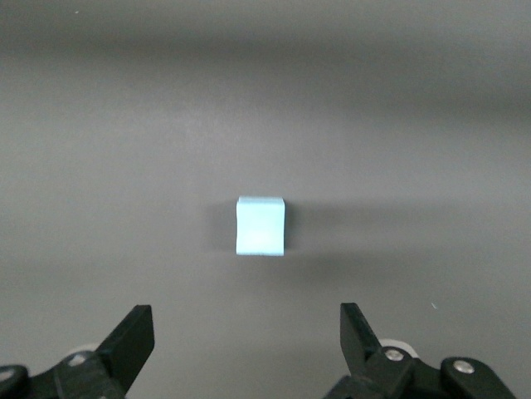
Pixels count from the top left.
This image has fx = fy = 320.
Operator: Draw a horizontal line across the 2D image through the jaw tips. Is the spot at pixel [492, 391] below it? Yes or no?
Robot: yes
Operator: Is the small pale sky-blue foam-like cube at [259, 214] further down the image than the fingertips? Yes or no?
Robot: no
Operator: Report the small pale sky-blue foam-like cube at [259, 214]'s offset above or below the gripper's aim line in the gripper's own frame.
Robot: up 30 mm
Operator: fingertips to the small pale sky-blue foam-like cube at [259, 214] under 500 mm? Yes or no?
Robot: yes
